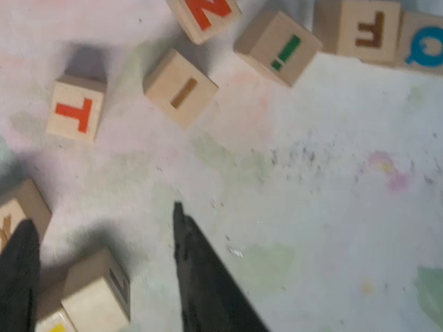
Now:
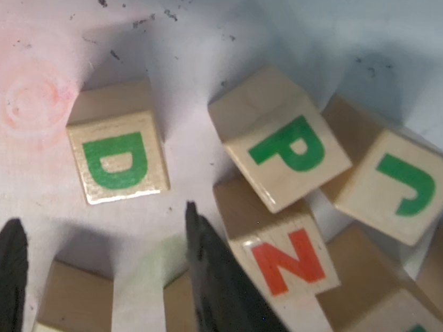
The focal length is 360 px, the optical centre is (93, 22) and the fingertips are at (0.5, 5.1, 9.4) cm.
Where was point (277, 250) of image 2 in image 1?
out of view
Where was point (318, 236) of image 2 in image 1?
out of view
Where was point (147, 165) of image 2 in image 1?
out of view
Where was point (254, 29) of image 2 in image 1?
out of view
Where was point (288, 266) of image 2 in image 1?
[208, 7]
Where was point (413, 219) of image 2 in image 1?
out of view
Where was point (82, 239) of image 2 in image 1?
[82, 53]
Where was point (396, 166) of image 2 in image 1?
out of view
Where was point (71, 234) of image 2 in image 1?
[74, 50]
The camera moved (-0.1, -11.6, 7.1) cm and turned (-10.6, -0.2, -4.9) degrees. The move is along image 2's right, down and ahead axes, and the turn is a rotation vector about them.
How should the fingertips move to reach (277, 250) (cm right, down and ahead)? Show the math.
In image 1: out of view, so can't triangulate
Estimated depth ≈ 12.2 cm
Right of the camera ≈ 6.2 cm
Down from the camera ≈ 7.2 cm
Offset = (right, down, depth) - fingertips = (6.2, 7.2, 12.2) - (0.5, 5.1, 9.4) = (5.7, 2.1, 2.8) cm
Would the fingertips close on that exact spot? no
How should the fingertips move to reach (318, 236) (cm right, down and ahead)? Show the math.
In image 1: out of view, so can't triangulate
Estimated depth ≈ 11.9 cm
Right of the camera ≈ 7.4 cm
Down from the camera ≈ 6.6 cm
Offset = (right, down, depth) - fingertips = (7.4, 6.6, 11.9) - (0.5, 5.1, 9.4) = (6.9, 1.5, 2.5) cm
Would the fingertips close on that exact spot? no
